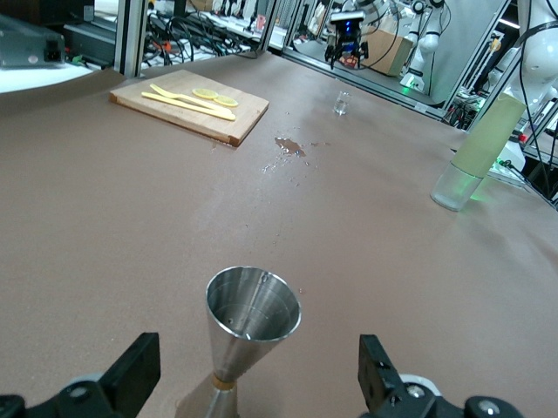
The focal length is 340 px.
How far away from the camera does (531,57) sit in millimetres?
823

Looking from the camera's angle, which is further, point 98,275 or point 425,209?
point 425,209

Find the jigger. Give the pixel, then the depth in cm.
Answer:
(250, 318), 18.0 cm

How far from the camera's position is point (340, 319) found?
13.29 inches

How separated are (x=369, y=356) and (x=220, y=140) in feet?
1.719

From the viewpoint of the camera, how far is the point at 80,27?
0.717 metres

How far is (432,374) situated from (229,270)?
0.827 feet

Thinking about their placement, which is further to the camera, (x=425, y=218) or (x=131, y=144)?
(x=425, y=218)

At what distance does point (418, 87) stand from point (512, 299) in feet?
8.630

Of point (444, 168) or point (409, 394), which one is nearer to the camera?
point (409, 394)

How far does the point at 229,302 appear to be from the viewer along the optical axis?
17.8cm

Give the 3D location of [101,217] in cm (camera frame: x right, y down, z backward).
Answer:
(-18.6, 0.5, -34.6)

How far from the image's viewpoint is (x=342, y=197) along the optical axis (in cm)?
57.8

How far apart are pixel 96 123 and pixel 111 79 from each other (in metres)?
0.201

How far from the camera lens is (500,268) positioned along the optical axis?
54.9 centimetres

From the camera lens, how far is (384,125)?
119.2cm

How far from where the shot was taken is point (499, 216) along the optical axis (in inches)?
30.44

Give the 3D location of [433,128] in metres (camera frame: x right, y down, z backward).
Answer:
(0.669, -0.373, -1.484)
